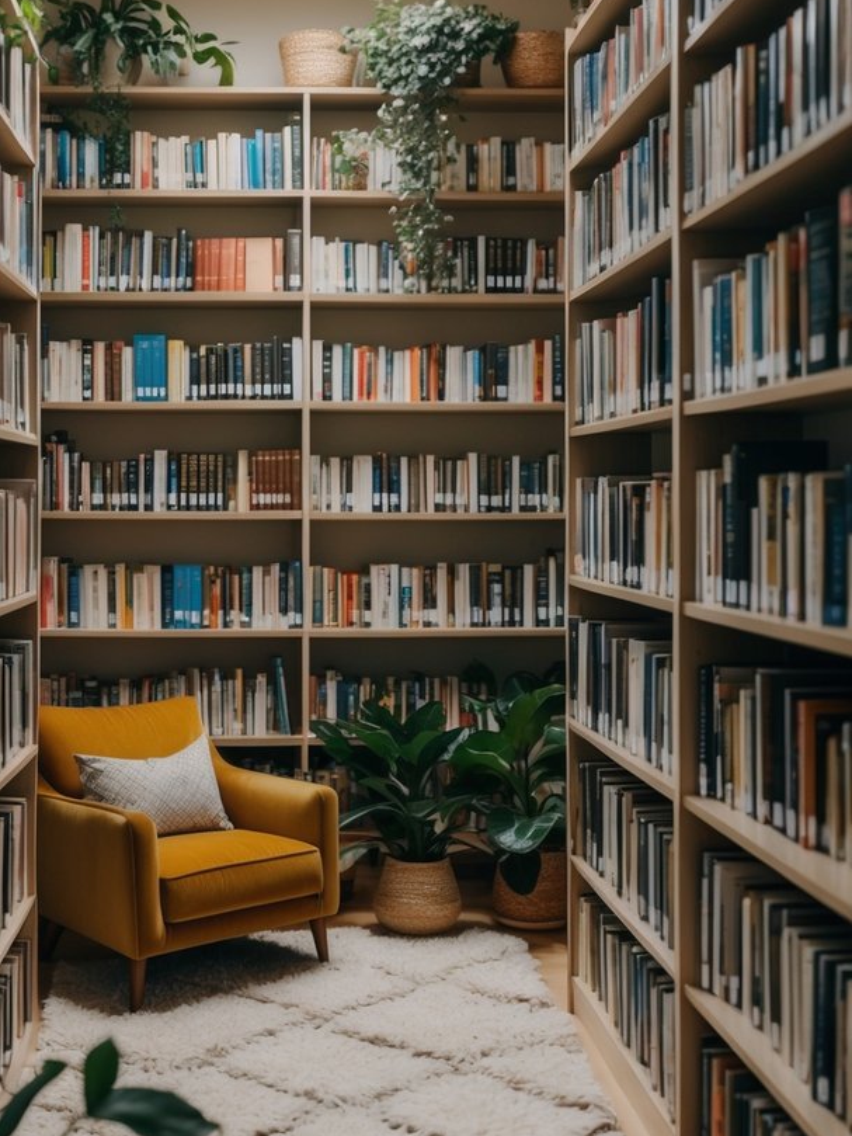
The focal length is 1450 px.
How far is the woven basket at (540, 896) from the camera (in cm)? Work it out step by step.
Endpoints: (541, 852), (541, 933)
True size ≈ 25.3 cm
Size in pixels = 933 - 852 = 81 px
Distance = focal length × true size / size in pixels = 1450 × 25.3 / 81 = 452.9 cm
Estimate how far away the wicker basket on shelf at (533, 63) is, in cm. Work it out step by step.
Endpoints: (500, 63), (565, 63)
True size ≈ 21.9 cm
Size in pixels = 565 - 500 = 65 px
Distance = focal length × true size / size in pixels = 1450 × 21.9 / 65 = 488.5 cm
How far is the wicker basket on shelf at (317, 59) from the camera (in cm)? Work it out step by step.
Endpoints: (279, 59), (356, 59)
True size ≈ 25.9 cm
Size in pixels = 356 - 279 = 77 px
Distance = focal length × true size / size in pixels = 1450 × 25.9 / 77 = 487.7 cm
